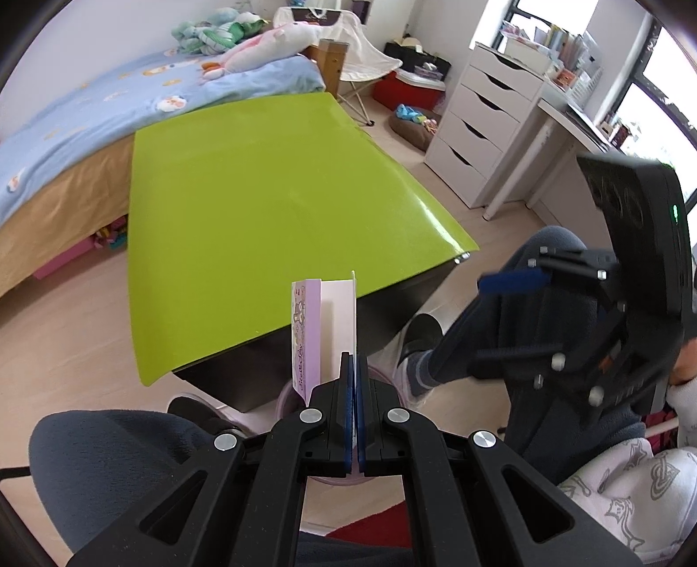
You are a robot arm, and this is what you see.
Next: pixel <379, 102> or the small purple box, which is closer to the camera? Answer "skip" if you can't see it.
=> the small purple box
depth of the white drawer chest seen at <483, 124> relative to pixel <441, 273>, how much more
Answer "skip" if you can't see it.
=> about 18 in
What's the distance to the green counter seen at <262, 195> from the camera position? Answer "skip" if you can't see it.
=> about 14 in
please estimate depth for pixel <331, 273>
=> about 12 in
